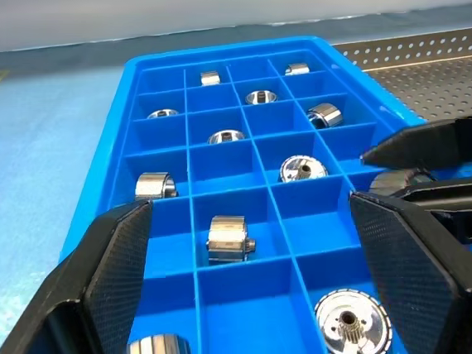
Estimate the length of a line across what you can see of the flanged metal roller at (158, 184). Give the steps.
True size: about 2.8 cm
Edges: (136, 186), (175, 184)
Size in the image = sqrt((175 - 136)^2 + (186 - 184)^2) = 39 px
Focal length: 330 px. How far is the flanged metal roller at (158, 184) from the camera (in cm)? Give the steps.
Distance = focal length * true size / size in the image = 330 * 2.8 / 39 = 23.7 cm
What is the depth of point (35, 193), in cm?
29.0
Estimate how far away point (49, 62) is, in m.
0.54
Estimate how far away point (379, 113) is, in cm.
24.5
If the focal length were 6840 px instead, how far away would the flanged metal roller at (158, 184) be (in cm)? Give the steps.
Distance = focal length * true size / size in the image = 6840 * 2.8 / 39 = 491.1 cm
